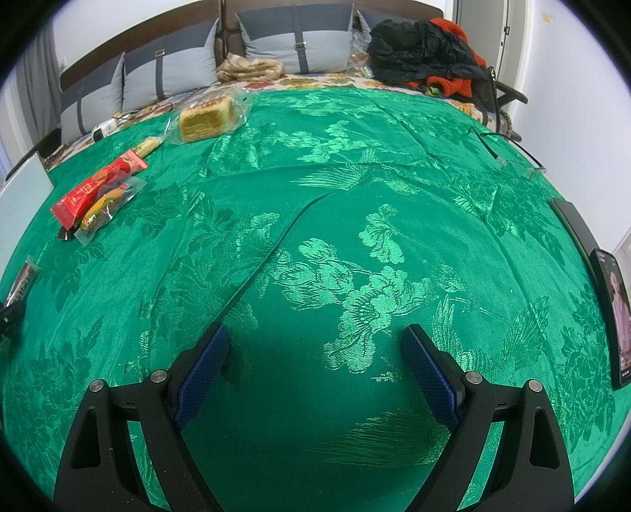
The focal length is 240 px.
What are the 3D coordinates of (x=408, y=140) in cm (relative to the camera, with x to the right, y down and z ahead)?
(11.5, -14.3, 24.7)

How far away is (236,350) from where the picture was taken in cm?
10.9

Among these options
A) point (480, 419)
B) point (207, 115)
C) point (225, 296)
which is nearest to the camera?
point (480, 419)

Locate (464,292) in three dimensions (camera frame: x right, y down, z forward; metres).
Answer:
(0.092, 0.019, 0.125)

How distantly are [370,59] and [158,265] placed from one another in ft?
3.870

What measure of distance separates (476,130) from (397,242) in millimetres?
364

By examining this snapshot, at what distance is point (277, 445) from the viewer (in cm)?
8.2

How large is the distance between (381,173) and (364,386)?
172 mm

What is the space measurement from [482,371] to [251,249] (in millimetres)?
152

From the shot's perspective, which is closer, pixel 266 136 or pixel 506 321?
pixel 506 321

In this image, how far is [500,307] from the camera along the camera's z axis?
0.117 m

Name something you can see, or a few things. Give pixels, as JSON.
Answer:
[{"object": "grey pillows", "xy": [276, 43]}]

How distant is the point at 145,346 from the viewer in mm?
107

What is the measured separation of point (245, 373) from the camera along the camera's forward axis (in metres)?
0.103

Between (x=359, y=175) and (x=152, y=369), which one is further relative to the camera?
(x=359, y=175)

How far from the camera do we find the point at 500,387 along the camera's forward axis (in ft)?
0.195

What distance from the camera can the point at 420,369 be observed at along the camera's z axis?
0.282 ft

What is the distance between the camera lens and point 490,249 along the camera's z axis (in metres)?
0.145
